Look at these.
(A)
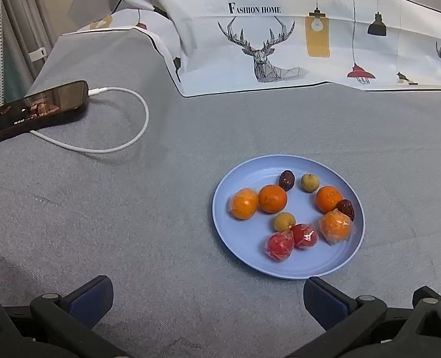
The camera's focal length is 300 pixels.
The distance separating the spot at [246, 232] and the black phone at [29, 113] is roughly 30.0 centimetres.
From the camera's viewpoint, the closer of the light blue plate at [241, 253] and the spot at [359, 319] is the spot at [359, 319].
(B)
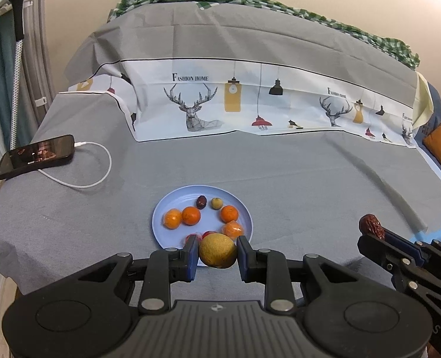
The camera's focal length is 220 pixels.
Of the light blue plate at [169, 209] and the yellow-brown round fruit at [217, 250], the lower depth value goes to the yellow-brown round fruit.
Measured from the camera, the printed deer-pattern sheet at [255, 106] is 79.4 centimetres away.
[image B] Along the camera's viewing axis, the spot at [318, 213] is 50.2 centimetres out.
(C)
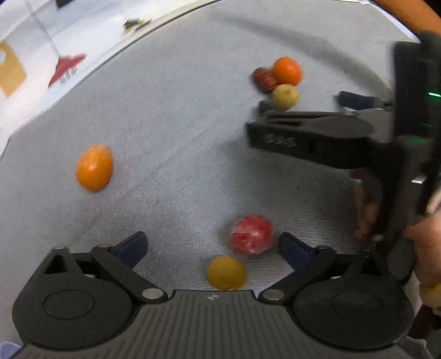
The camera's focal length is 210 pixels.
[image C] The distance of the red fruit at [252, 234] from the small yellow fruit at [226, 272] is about 3.1 centimetres.
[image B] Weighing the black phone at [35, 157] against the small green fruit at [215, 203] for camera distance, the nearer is the black phone.
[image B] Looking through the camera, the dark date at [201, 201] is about 46.6 centimetres away.
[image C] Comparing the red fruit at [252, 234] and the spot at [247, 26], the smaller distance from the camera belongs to the red fruit at [252, 234].
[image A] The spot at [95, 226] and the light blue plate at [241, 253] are 17.1 centimetres apart.
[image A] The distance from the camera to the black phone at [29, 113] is 28.0 centimetres.
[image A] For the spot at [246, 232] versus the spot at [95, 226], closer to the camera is the spot at [95, 226].
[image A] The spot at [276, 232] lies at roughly 35.7 centimetres from the camera.
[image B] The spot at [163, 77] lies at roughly 66.7 centimetres from the camera.
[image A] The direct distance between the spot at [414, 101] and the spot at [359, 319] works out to 69.7 centimetres.
